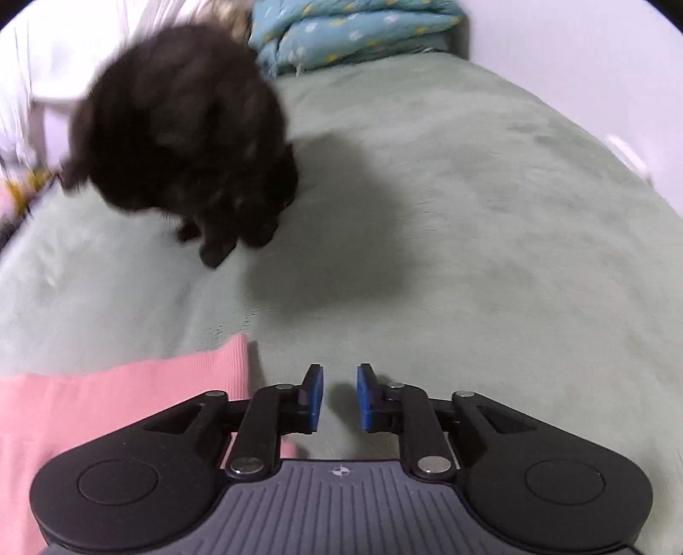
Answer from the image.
What distance is there between the spot at pixel (307, 203) and the spot at pixel (222, 269) (millimetres)?
104 millimetres.
Where along the depth axis is the spot at pixel (466, 90), counting from the camera (millimetres)?
501 millimetres.
In this picture, how far from the camera is the spot at pixel (348, 468) (millimetres)?
57 millimetres.
